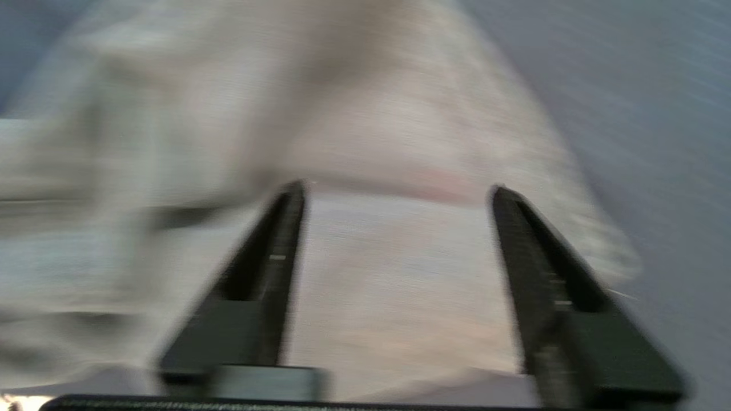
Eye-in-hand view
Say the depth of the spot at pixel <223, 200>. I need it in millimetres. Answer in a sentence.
In camera coordinates, the spot at pixel <223, 200> has a depth of 217 mm.
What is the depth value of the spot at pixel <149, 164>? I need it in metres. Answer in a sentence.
The z-distance from the camera to the spot at pixel <149, 164> is 0.219 m.
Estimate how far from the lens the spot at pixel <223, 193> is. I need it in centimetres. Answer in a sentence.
The camera is separated from the spot at pixel <223, 193> by 21.6 cm.
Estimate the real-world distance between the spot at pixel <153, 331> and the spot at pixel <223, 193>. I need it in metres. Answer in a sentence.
The spot at pixel <223, 193> lies at a distance from the spot at pixel <153, 331> of about 0.105 m.
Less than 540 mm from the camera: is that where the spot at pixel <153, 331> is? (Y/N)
Y.
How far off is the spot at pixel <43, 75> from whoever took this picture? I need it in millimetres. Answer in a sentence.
The camera is separated from the spot at pixel <43, 75> by 260 mm.
